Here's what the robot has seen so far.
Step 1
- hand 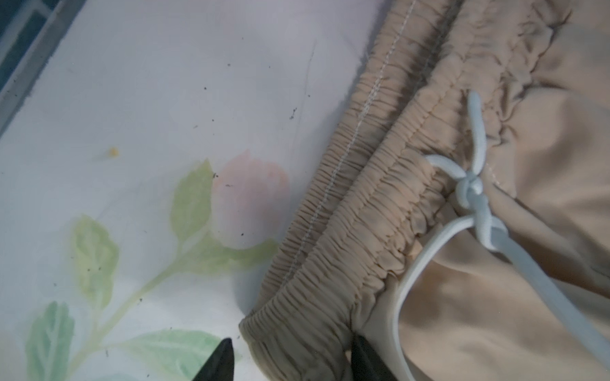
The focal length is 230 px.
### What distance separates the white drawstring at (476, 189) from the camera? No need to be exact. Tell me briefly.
Maybe 0.10 m.

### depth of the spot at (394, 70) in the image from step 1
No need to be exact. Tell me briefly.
The camera is 0.12 m from the spot at (394, 70) in the image from step 1.

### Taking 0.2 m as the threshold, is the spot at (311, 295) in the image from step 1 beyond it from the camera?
no

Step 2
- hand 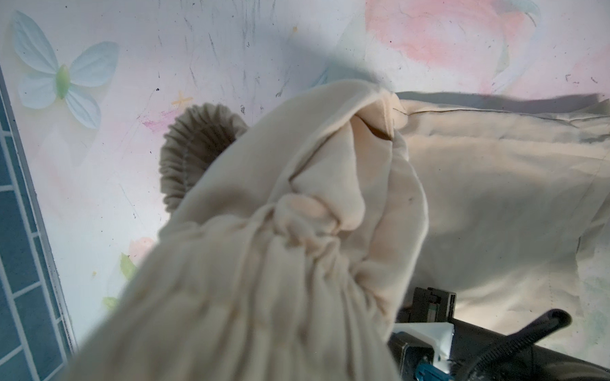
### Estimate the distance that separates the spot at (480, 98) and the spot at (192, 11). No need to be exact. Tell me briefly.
0.32 m

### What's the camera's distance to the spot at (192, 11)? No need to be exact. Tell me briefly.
Close to 0.25 m.

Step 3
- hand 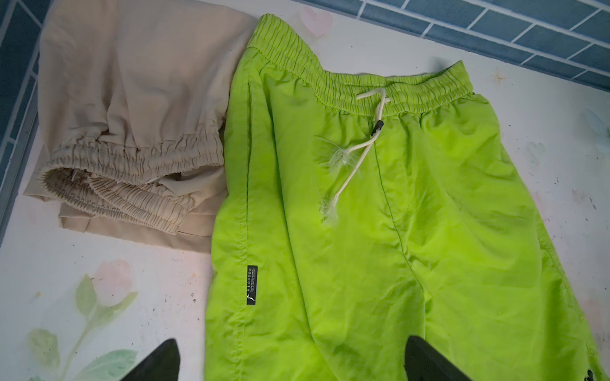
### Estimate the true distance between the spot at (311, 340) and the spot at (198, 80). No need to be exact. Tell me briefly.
Just about 0.32 m.

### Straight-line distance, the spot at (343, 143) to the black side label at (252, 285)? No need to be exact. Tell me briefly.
About 0.21 m, straight-line.

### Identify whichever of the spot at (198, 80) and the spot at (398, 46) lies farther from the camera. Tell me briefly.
The spot at (398, 46).

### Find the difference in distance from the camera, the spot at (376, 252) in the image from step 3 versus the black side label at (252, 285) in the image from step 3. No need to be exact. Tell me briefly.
Around 0.06 m, I think.

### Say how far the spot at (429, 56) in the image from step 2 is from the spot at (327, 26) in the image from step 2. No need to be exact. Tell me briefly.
Looks like 0.12 m.

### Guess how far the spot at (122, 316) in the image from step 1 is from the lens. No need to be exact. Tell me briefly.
About 0.10 m from the camera.

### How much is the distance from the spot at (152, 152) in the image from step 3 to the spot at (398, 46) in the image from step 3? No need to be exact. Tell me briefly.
Somewhere around 0.41 m.

